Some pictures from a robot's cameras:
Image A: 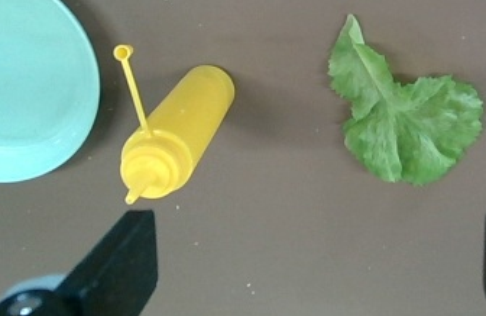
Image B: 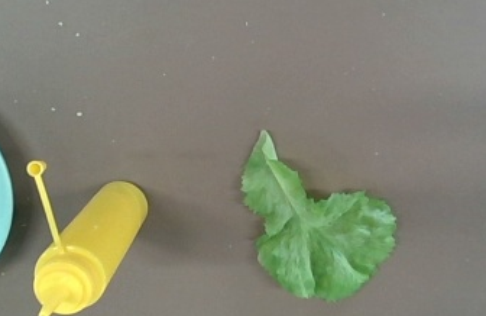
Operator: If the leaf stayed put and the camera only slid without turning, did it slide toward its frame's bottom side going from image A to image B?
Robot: no
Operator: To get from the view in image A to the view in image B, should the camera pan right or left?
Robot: right
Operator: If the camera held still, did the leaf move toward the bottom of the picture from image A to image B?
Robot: yes
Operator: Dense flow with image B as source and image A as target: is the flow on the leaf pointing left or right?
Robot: right
